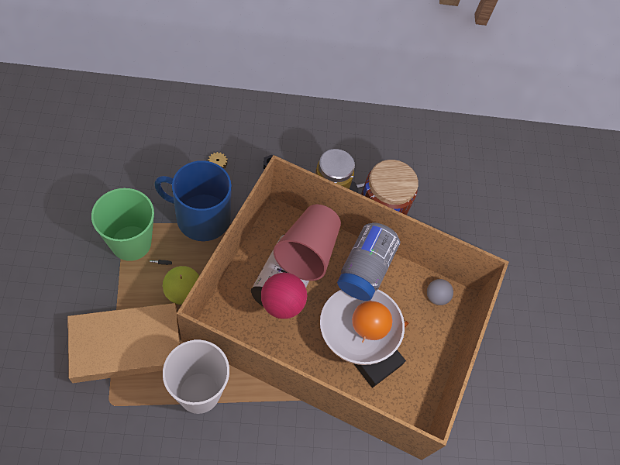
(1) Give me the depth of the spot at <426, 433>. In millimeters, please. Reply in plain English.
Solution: Roughly 857 millimetres from the viewpoint.
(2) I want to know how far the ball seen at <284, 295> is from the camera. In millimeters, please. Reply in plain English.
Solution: 907 millimetres.
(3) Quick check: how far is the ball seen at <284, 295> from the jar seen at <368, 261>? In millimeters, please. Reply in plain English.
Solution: It's about 137 millimetres.
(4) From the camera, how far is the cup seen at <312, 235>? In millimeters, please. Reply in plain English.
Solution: Its depth is about 937 millimetres.
